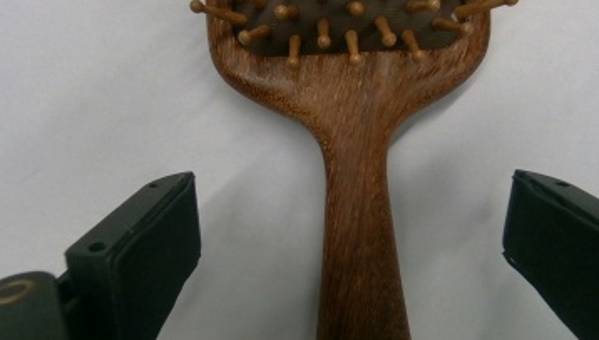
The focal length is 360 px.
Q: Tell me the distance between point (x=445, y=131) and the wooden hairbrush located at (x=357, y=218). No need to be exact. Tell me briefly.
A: Point (x=445, y=131) and the wooden hairbrush located at (x=357, y=218) sit about 43 mm from each other.
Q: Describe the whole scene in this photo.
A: A brown wooden hairbrush with rounded wooden bristles lies on a plain white surface, its handle pointing toward the bottom of the photo. Two dark gripper fingers are open on either side of the handle. Nothing else is clearly visible on the surface.
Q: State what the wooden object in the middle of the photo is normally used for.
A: Brushing and detangling hair
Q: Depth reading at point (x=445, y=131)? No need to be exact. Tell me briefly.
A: The distance from the camera to point (x=445, y=131) is 113 mm.
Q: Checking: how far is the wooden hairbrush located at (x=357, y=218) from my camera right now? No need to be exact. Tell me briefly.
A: The wooden hairbrush located at (x=357, y=218) is at a depth of 96 mm.
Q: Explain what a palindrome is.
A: A palindrome is a word or phrase that reads the same forwards and backwards, such as "level".
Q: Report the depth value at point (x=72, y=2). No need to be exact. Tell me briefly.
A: The range from the camera to point (x=72, y=2) is 124 mm.
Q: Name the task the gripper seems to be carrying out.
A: Lining up to grasp an object's handle
